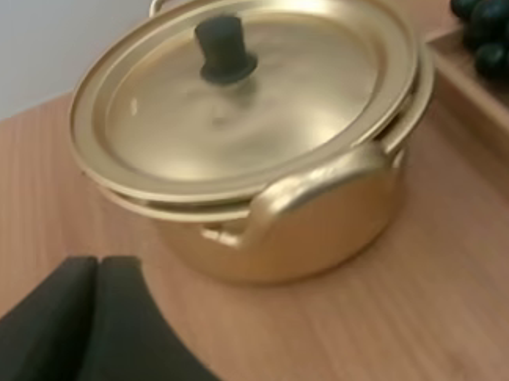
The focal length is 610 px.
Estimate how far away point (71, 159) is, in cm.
42.6
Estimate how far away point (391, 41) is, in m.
0.278
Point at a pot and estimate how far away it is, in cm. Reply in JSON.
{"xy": [247, 119], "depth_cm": 26.5}
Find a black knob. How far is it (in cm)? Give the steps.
Position in the image: (230, 63)
Edges: (221, 16), (231, 81)
Size in pixels = √((231 − 221)² + (81 − 16)²) = 66 px
Physical size ≈ 3.0 cm
Depth = focal length × physical size / size in pixels = 610 × 3.0 / 66 = 27.7 cm
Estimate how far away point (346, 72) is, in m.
0.276
